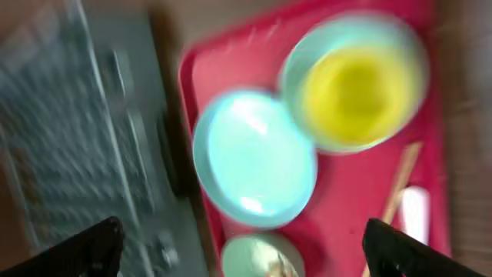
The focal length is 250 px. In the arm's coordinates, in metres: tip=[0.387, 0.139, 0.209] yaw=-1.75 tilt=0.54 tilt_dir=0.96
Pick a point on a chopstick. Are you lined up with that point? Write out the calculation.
Chopstick: pixel (410, 152)
Spot straight below the gripper: (322, 149)
Offset right in the image ~ 0.071 m
Offset up in the image ~ -0.012 m
Image right, in the arm's axes = (cos(yaw), sin(yaw)) = (cos(-1.75), sin(-1.75)) = (-0.178, -0.984)
Image up, in the arm's axes = (-sin(yaw), cos(yaw)) = (0.984, -0.178)
Move = offset right * image right + offset up * image up = 0.071 * (-0.178, -0.984) + (-0.012) * (0.984, -0.178) = (-0.024, -0.068) m
New position = tip + move = (0.387, 0.139) + (-0.024, -0.068) = (0.363, 0.071) m
Distance to move = sqrt((-0.024)**2 + (-0.068)**2) = 0.072 m
Lined up (within 0.02 m)? 0.072 >= 0.02, so no
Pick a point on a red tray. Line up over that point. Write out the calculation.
Red tray: pixel (234, 61)
Spot straight below the gripper: (322, 149)
Offset right in the image ~ -0.138 m
Offset up in the image ~ 0.085 m
Image right, in the arm's axes = (cos(yaw), sin(yaw)) = (cos(-1.75), sin(-1.75)) = (-0.178, -0.984)
Image up, in the arm's axes = (-sin(yaw), cos(yaw)) = (0.984, -0.178)
Move = offset right * image right + offset up * image up = -0.138 * (-0.178, -0.984) + 0.085 * (0.984, -0.178) = (0.108, 0.121) m
New position = tip + move = (0.387, 0.139) + (0.108, 0.121) = (0.495, 0.260) m
Distance to move = sqrt(0.108**2 + 0.121**2) = 0.162 m
Lined up before moving (within 0.02 m)? 0.162 >= 0.02, so no
